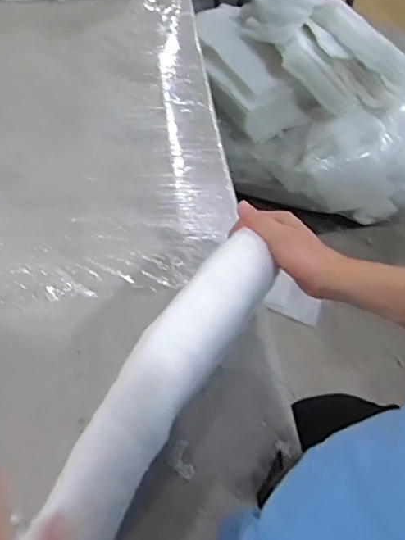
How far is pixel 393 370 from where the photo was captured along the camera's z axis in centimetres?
145.5

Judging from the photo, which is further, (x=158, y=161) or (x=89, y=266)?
(x=158, y=161)

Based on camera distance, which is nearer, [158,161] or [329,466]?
[329,466]

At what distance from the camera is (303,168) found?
4.592ft

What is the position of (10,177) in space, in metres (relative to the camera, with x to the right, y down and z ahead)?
(-0.326, -0.156, 0.782)

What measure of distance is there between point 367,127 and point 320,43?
0.269m

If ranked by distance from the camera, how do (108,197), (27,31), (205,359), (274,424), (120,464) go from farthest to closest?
(27,31), (108,197), (274,424), (205,359), (120,464)

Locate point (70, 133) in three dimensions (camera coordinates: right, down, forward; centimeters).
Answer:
(-23.6, -24.4, 82.7)

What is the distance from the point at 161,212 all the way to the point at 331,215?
36.05 inches

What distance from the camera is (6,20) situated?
3.058ft

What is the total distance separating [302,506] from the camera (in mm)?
397

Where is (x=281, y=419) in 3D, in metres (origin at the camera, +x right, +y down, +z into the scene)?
(0.099, 0.187, 0.687)

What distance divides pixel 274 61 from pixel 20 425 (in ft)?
3.591

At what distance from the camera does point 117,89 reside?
0.862 metres

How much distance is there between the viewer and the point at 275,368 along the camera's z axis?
2.382ft

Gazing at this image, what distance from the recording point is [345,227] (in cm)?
159.7

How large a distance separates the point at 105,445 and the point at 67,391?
249mm

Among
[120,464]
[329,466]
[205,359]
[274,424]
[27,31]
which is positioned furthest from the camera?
[27,31]

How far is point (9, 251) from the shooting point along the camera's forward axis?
2.440 ft

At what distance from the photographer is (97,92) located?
0.856 m

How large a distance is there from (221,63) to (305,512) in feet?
3.978

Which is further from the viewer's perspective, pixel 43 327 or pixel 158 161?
pixel 158 161

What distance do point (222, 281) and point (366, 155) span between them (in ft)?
3.267
